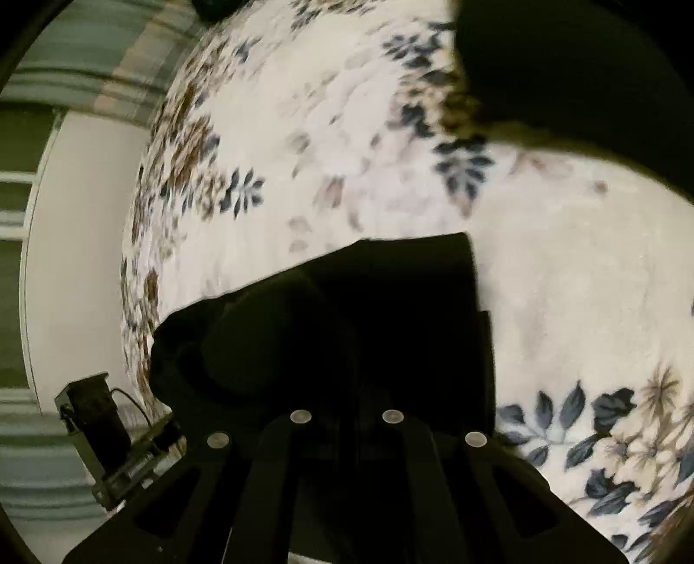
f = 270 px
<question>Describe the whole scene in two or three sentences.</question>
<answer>A wide-angle view looks onto a pale fabric surface printed with flowers and dark leaves, with a dark, folded-looking item lying on it. Black gripper parts with round metallic fasteners reach in from the bottom edge. On the left there are a window with a white frame, a pale wall and striped curtains.</answer>
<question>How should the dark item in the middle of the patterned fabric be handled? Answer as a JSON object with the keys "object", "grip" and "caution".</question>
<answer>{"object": "dark folded-looking item", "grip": "close gently on a free edge and lift slowly", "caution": "avoid catching the patterned fabric underneath"}</answer>
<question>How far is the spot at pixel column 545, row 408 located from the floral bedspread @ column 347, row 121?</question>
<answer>24.1 centimeters</answer>
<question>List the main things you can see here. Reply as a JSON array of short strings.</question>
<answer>["pale floral fabric", "dark folded-looking item", "black gripper parts with round fasteners", "small black device with a cable", "striped curtains", "window with white frame", "dark shape at the upper right"]</answer>
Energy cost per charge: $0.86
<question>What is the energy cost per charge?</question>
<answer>$0.86 per charge</answer>
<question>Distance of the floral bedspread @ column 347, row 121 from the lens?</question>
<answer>18.2 centimeters</answer>
